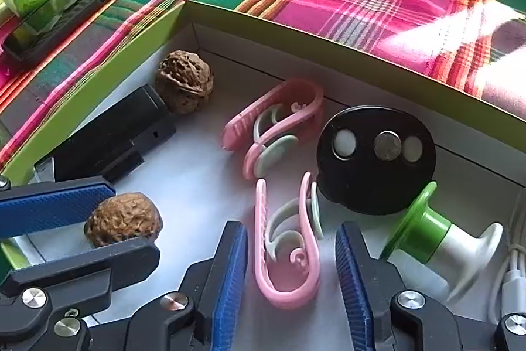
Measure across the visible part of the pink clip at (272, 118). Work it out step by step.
Real size ≈ 2.5 cm
Opposite edges: (257, 99), (293, 146)
Apparent size = sqrt((293 - 257)^2 + (146 - 99)^2) = 59 px
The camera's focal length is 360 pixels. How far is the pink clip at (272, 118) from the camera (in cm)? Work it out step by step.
Distance = focal length * real size / apparent size = 360 * 2.5 / 59 = 15.3 cm
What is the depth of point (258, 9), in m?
0.221
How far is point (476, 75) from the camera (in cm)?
17.6
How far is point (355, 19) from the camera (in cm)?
20.6
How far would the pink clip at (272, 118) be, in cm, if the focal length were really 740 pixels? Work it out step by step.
Distance = focal length * real size / apparent size = 740 * 2.5 / 59 = 31.4 cm
